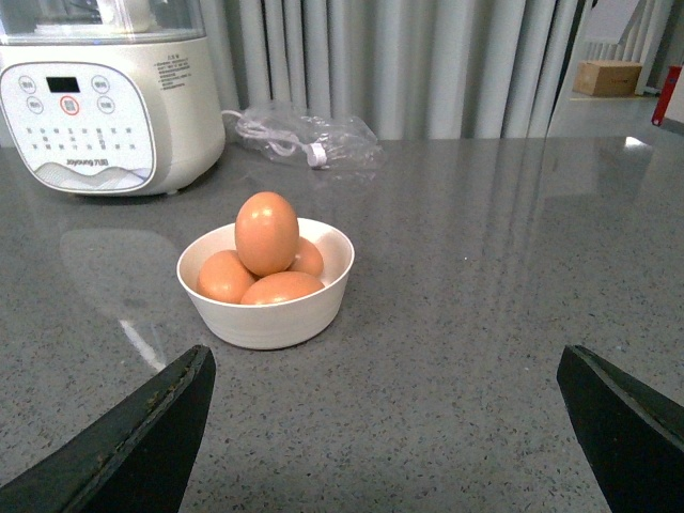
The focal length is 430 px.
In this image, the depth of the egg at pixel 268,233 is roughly twenty-seven centimetres.
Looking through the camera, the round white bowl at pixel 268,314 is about twenty-five centimetres away.
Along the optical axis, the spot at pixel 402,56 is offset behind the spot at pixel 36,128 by twenty-three centimetres.
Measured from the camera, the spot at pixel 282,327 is twenty-six centimetres away.
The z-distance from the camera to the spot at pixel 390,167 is fifty-nine centimetres.
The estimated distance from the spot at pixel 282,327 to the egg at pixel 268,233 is six centimetres.
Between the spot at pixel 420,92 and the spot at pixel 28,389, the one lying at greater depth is the spot at pixel 420,92.
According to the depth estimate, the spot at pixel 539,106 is seventy-one centimetres from the camera.
